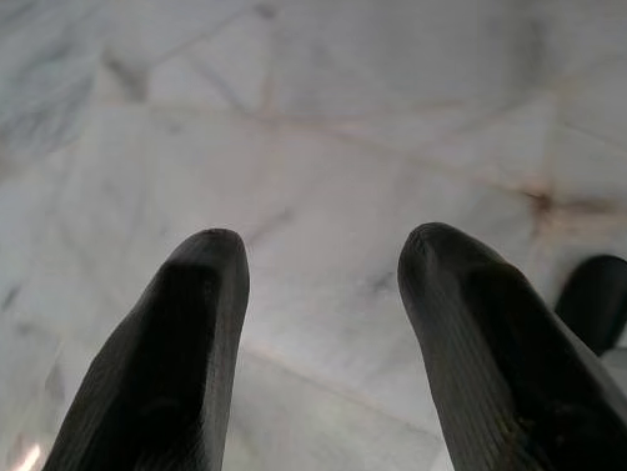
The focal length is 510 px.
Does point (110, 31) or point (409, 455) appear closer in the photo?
point (409, 455)

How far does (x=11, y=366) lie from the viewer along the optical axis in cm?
85.2

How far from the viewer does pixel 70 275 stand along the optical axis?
83.8 cm

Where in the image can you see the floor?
(297, 63)

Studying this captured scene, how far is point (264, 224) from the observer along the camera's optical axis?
73.8 cm

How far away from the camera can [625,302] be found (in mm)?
618

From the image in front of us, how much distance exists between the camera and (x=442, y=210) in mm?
675

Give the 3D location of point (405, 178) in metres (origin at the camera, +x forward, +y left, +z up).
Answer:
(0.692, -0.124, 0.078)

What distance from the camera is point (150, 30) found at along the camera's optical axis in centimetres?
83.7

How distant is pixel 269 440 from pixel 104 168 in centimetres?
51.0

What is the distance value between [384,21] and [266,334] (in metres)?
0.510

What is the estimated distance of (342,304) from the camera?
697 mm

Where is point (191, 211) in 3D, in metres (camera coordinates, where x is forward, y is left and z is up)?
(0.785, 0.191, 0.037)

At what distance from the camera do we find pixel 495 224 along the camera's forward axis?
2.159 feet

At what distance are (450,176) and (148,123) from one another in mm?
493

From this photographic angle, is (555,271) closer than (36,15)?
Yes

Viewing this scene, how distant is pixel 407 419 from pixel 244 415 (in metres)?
0.226
